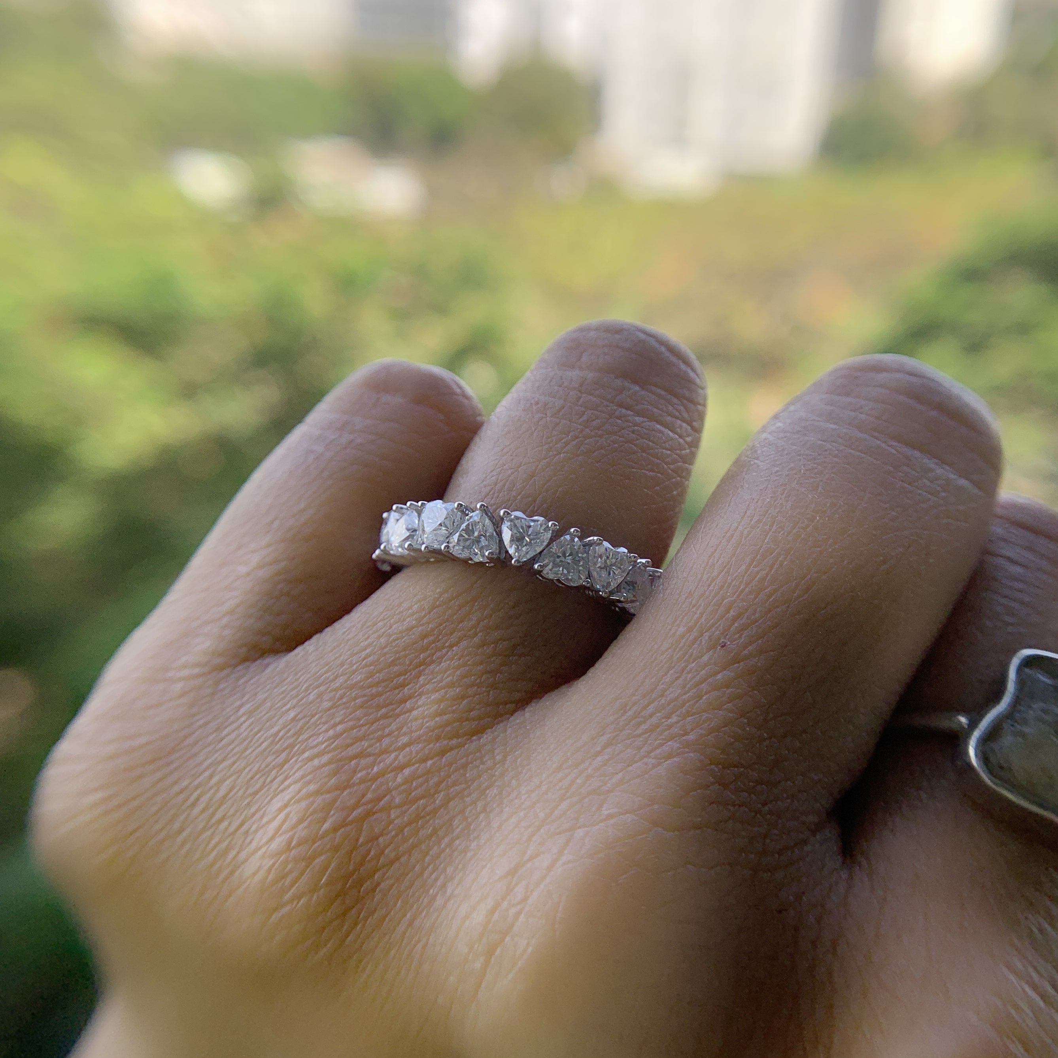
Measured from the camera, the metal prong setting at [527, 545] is 7.3cm away.
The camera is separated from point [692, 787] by 6.6cm.
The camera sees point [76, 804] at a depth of 7.8cm.
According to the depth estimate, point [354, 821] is 7.0cm from the camera.
